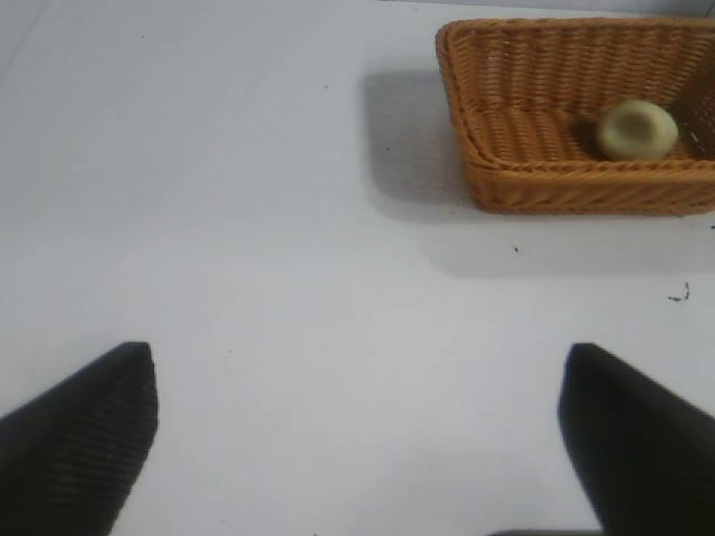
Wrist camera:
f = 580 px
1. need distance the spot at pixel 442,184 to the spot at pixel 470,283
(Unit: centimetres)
9.2 centimeters
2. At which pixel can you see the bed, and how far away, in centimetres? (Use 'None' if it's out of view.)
None
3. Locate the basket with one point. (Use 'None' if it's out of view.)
559,188
